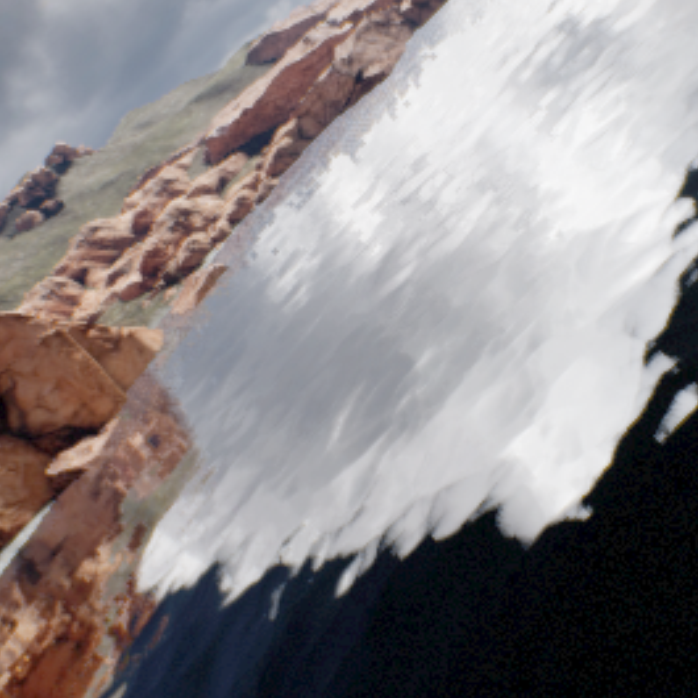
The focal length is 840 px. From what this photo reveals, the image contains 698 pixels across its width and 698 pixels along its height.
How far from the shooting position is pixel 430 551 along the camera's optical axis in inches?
1605

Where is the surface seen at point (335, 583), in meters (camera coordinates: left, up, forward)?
(0.39, -11.85, 45.21)

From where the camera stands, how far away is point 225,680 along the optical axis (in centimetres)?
4702

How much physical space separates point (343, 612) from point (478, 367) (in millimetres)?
15522

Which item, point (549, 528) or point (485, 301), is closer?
point (549, 528)

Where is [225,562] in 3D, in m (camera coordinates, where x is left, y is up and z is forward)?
(7.60, -13.41, 57.05)

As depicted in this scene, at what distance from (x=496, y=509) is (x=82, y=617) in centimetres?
4247

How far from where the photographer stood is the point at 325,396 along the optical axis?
209 ft

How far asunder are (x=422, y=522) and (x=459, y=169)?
4388 cm

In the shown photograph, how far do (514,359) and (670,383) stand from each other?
12.1 m

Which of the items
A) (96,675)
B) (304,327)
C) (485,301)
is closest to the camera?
(485,301)

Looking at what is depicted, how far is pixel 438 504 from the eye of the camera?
42958mm

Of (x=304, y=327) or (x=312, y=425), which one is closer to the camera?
(x=312, y=425)

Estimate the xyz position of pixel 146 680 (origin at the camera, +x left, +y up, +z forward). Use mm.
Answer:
(11682, -19403, 53852)

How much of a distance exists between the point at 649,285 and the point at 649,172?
11.5m

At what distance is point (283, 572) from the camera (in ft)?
165

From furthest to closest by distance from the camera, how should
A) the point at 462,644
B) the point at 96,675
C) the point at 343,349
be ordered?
the point at 343,349
the point at 96,675
the point at 462,644

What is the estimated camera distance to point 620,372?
38758mm

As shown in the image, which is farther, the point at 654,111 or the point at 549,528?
the point at 654,111

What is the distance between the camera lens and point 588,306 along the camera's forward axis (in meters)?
44.7

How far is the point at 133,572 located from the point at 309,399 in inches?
740

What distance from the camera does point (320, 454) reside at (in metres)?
57.5

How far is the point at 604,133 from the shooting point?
58.9 m
